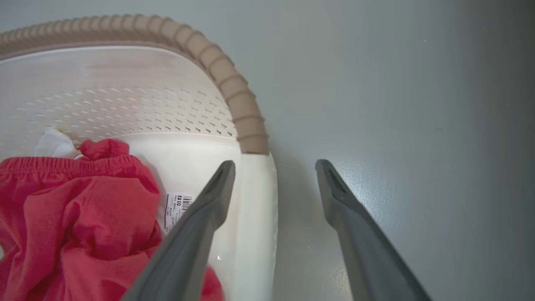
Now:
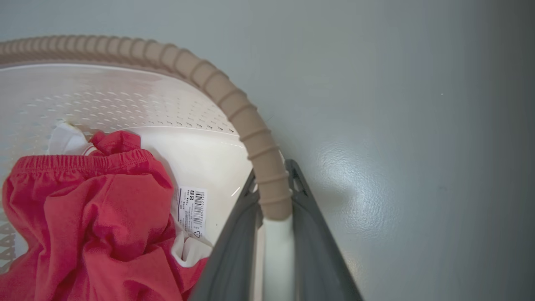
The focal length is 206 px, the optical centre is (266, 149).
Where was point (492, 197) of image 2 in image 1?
[497, 175]
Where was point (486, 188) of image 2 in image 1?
[489, 166]
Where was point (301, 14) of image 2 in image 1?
[282, 19]
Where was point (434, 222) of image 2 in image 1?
[440, 207]
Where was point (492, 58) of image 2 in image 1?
[472, 39]
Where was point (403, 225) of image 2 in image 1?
[408, 214]
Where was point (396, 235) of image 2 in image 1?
[402, 226]
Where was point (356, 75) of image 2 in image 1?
[340, 69]
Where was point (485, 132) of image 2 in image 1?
[478, 109]
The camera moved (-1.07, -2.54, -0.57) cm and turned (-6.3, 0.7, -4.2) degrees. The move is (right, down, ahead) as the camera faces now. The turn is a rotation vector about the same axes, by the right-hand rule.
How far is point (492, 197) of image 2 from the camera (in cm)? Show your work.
Match in image 1: (497, 175)
Lens distortion: too large to triangulate
Depth by eye ≈ 17.5 cm
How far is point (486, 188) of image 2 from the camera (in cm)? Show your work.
Match in image 1: (489, 166)
Lens distortion: too large to triangulate
Depth by eye ≈ 17.6 cm
